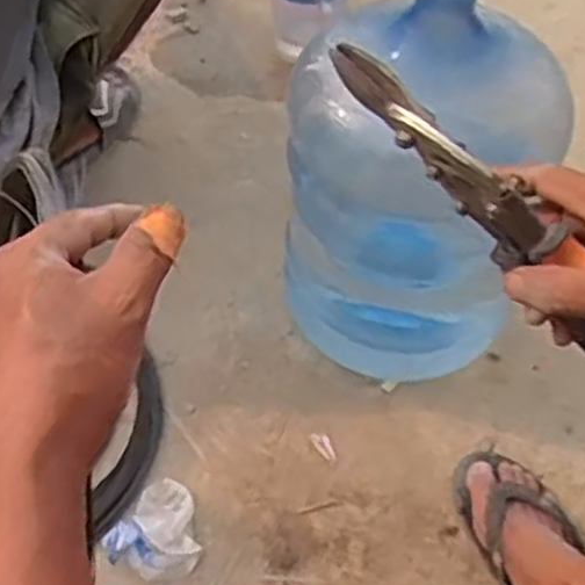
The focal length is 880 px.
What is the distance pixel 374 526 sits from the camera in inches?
37.27

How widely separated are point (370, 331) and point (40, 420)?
0.70 metres

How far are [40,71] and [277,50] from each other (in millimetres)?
548

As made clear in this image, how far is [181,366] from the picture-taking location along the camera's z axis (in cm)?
106.2

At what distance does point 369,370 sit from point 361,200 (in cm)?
29.1

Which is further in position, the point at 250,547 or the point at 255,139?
the point at 255,139

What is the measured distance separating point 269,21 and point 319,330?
677mm

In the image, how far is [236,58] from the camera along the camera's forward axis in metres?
1.44

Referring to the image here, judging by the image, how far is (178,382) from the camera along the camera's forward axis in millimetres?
1049

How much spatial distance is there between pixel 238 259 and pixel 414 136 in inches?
30.63

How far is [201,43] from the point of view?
1458 millimetres

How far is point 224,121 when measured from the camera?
1.35m

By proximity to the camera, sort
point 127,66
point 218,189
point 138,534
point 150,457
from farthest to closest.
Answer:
point 127,66 > point 218,189 > point 150,457 > point 138,534

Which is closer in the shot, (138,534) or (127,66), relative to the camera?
(138,534)

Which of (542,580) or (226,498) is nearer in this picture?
(542,580)

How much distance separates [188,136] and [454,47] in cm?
60.4

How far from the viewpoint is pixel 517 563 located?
84.8 cm

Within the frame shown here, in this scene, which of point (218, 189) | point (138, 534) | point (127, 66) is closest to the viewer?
point (138, 534)

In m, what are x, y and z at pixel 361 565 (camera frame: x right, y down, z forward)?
(0.069, 0.275, 0.919)

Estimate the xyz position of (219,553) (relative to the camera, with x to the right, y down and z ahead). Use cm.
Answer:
(-7.5, 26.6, 92.4)

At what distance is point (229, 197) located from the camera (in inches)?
49.86

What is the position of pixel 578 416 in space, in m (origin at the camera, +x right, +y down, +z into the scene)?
(0.316, 0.135, 1.004)

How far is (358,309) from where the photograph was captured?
0.96 metres
